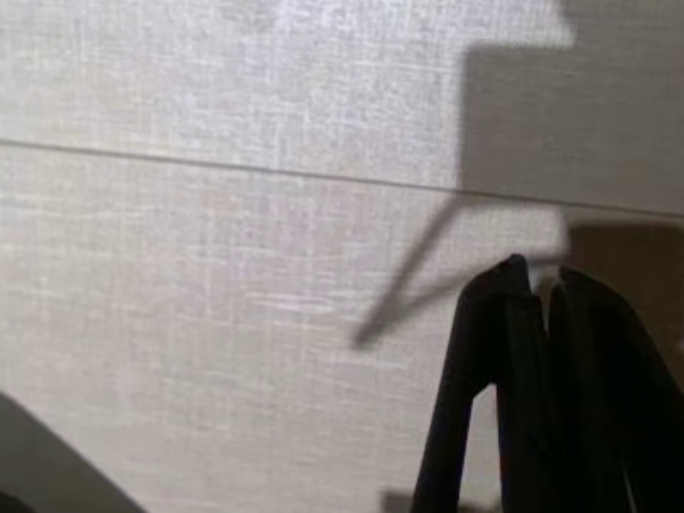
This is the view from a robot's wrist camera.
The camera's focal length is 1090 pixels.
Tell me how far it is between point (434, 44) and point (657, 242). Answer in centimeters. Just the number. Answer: 11.7
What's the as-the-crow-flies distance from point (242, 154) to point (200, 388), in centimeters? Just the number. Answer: 10.5
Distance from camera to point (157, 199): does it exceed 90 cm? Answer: no
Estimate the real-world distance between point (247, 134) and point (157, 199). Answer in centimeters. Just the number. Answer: 4.7
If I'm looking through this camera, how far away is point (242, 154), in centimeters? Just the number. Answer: 44.1
